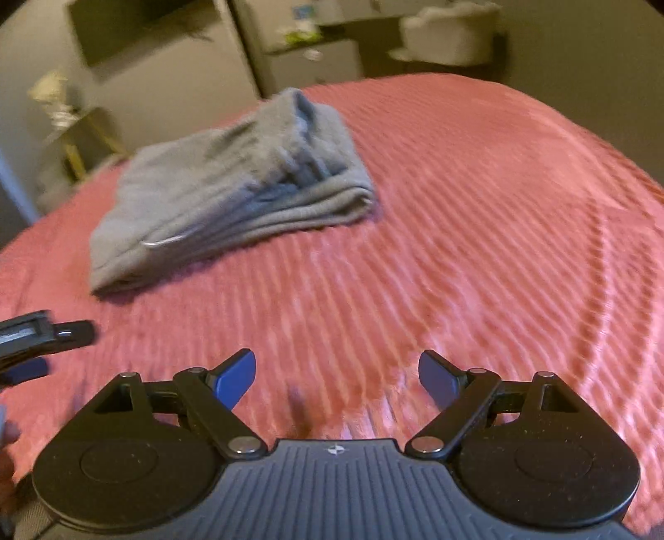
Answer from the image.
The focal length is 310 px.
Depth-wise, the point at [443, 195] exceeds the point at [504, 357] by 4.3 inches.
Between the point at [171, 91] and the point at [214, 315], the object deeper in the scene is the point at [171, 91].
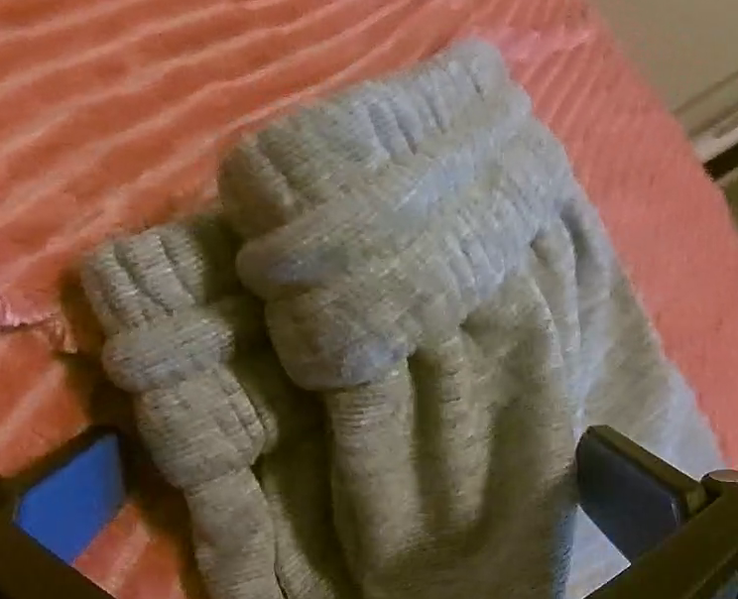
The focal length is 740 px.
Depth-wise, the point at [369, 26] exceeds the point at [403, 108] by 5.7 inches.
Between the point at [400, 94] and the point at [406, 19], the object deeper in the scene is the point at [406, 19].
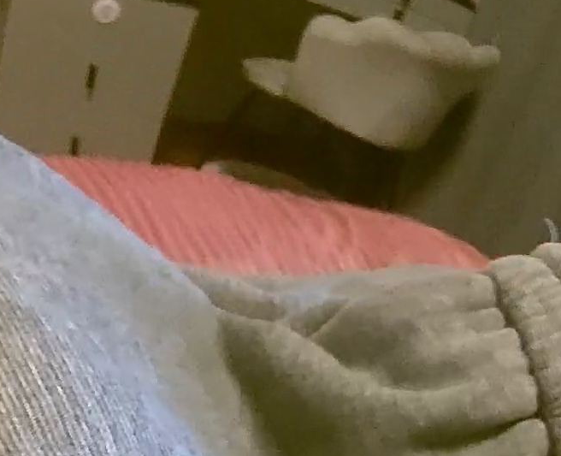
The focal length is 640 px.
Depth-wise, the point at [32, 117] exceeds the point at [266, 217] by 29.5 inches.
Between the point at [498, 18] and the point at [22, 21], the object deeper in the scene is the point at [498, 18].
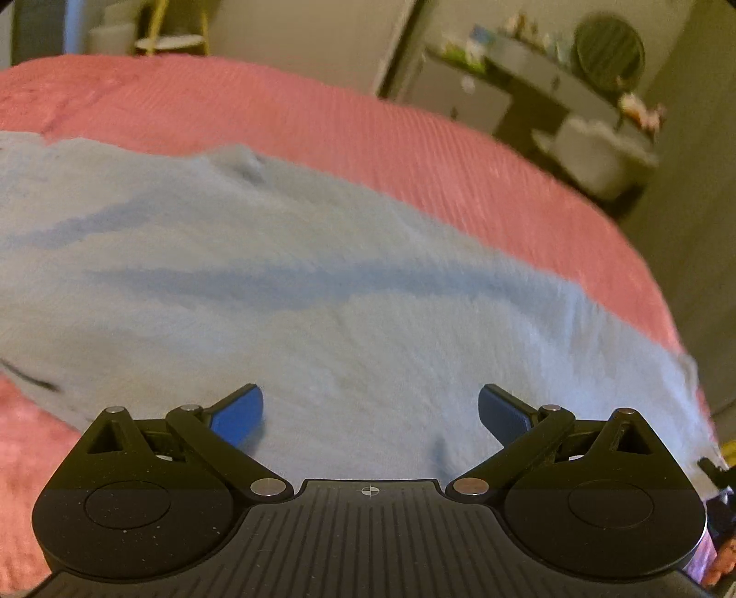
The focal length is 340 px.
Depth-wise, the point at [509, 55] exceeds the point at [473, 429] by 33.7 inches.
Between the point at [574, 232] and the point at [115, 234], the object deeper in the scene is the point at [574, 232].
